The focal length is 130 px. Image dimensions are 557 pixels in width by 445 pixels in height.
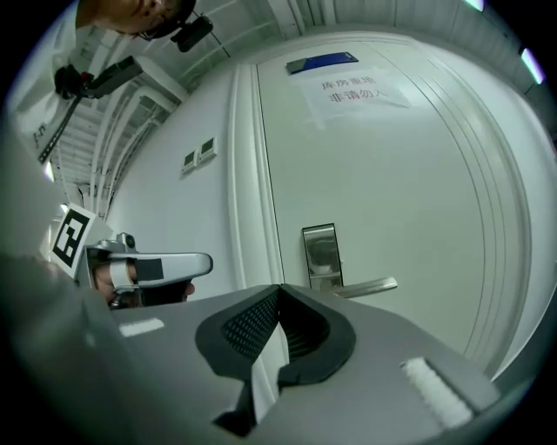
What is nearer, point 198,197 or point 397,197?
point 397,197

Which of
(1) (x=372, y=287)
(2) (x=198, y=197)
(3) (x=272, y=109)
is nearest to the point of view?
(1) (x=372, y=287)

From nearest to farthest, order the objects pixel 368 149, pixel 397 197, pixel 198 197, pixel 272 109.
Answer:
pixel 397 197, pixel 368 149, pixel 272 109, pixel 198 197

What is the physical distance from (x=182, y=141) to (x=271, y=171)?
58.8 centimetres

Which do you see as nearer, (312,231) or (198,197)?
(312,231)

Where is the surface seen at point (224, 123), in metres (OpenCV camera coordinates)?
(-0.214, -0.371, 0.409)

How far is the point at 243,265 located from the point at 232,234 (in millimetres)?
80

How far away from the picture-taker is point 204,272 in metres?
0.117

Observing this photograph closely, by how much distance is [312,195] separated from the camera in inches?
11.26

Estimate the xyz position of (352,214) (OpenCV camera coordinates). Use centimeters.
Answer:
(15.0, -1.5, 25.2)

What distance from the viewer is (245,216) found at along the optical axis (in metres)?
0.319

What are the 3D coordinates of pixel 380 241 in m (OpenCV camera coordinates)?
(0.203, 0.040, 0.227)

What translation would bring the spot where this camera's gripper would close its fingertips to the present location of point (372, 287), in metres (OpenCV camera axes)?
(0.163, 0.058, 0.075)

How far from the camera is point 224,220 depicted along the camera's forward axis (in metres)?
0.358

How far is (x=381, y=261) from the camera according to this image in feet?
0.729

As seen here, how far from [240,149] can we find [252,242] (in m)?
0.264

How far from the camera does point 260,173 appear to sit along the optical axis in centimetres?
33.1

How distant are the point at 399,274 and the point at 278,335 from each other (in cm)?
31.2

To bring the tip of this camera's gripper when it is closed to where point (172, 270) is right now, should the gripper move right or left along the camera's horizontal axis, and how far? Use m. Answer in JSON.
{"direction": "left", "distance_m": 0.092}

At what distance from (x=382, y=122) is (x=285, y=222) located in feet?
1.183

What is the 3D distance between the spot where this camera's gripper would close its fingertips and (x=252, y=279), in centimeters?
21.5

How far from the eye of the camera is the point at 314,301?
74mm

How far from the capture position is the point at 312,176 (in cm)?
28.9

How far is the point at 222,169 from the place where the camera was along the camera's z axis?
0.382m

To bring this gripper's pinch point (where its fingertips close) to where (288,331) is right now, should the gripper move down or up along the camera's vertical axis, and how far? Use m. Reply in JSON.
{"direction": "down", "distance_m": 0.033}

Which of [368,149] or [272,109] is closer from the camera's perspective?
[368,149]

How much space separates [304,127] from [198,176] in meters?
0.392
